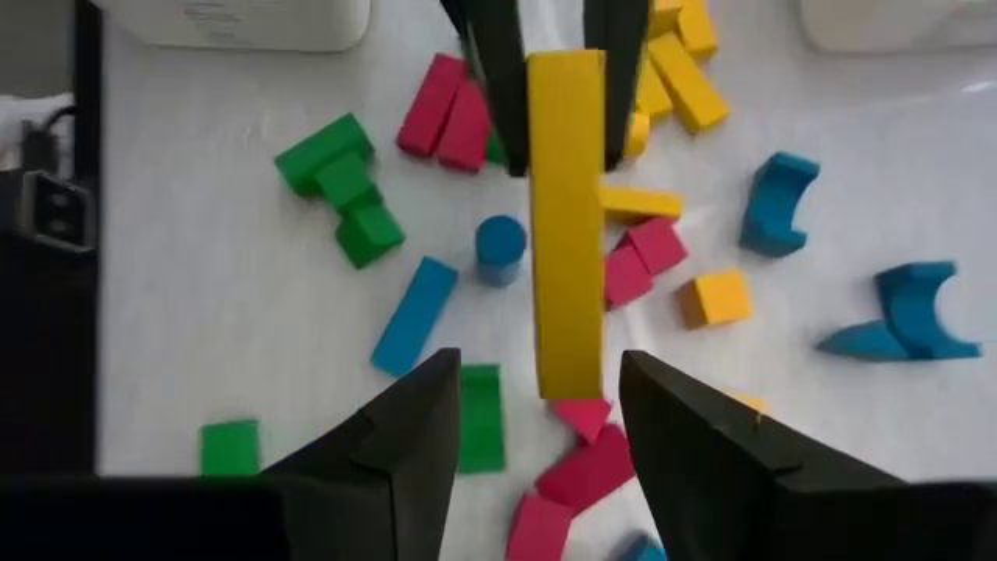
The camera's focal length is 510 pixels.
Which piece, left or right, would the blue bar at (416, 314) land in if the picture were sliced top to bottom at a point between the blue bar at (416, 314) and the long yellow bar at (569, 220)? left
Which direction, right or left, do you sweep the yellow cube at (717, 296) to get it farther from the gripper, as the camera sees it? right
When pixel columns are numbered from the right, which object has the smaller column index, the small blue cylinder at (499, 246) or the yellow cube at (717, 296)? the yellow cube
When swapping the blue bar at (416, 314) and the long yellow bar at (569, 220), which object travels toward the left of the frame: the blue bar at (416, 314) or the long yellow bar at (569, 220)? the long yellow bar
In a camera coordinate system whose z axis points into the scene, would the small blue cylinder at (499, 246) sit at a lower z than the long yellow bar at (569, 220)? no
